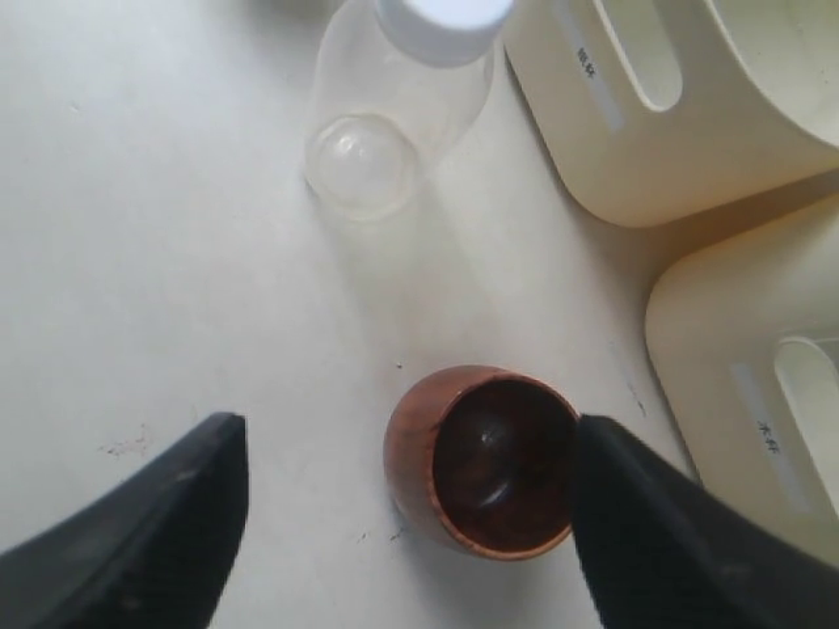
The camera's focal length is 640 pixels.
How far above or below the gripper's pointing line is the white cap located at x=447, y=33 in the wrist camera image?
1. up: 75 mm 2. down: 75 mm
1
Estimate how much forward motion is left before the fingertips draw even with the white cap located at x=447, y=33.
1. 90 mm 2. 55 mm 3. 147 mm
1
